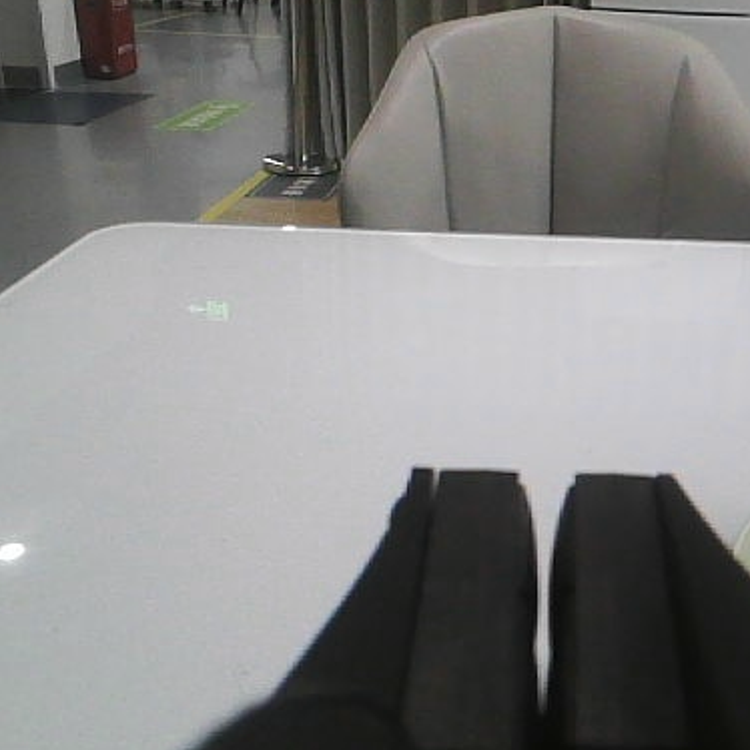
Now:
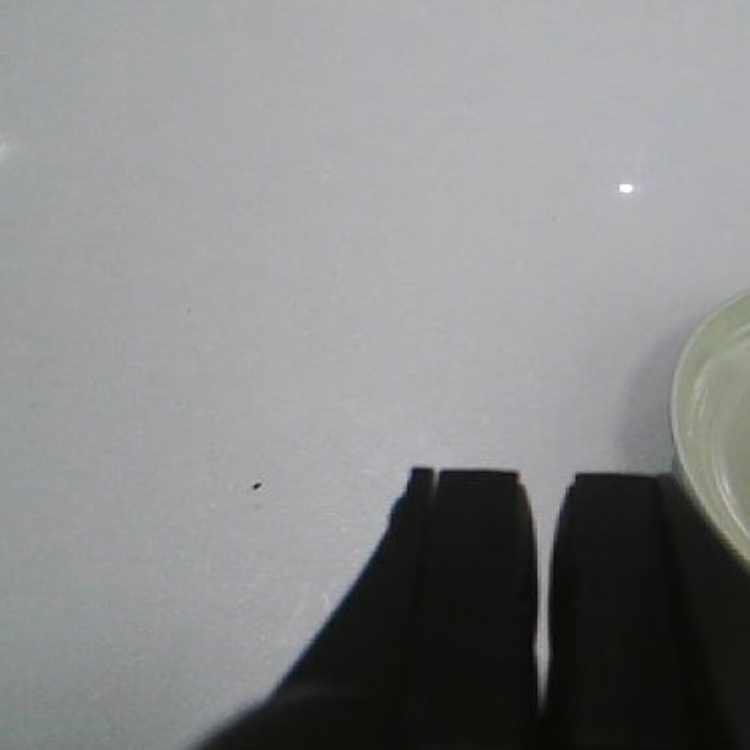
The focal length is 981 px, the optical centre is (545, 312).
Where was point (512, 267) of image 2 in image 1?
[550, 492]
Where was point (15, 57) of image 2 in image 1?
[71, 349]
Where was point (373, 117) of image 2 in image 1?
[408, 379]
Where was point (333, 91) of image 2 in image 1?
[370, 362]
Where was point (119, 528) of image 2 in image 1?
[130, 744]
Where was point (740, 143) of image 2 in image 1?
out of view
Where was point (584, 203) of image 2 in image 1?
[618, 438]
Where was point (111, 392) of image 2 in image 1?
[133, 615]
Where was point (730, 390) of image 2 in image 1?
out of view
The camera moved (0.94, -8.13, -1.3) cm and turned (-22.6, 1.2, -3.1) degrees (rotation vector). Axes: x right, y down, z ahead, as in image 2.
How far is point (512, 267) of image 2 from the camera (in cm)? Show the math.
Same point in image 1: (550, 492)
Lens distortion: small
Corrected for the turn = (550, 492) rotated by (22.6, -1.2, 3.1) degrees = (530, 99)
Shift in y = 99 - 267 = -168 px
Pixels from centre = 99 - 312 = -213 px
Depth = (focal length * move down - pixels from centre * move ahead) / shift = (981 * (-8.13) - (-213) * (-1.3)) / (-168) = (-7975.53 - 276.9) / (-168) = -8252.43 / (-168) = 49.1 cm
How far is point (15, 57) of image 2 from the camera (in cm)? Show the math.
Same point in image 1: (71, 349)
Lens distortion: small
Corrected for the turn = (71, 349) rotated by (22.6, -1.2, 3.1) degrees = (19, -85)
Shift in y = -85 - 57 = -142 px
Pixels from centre = -85 - 312 = -397 px
Depth = (focal length * move down - pixels from centre * move ahead) / shift = (981 * (-8.13) - (-397) * (-1.3)) / (-142) = (-7975.53 - 516.1) / (-142) = -8491.63 / (-142) = 59.8 cm
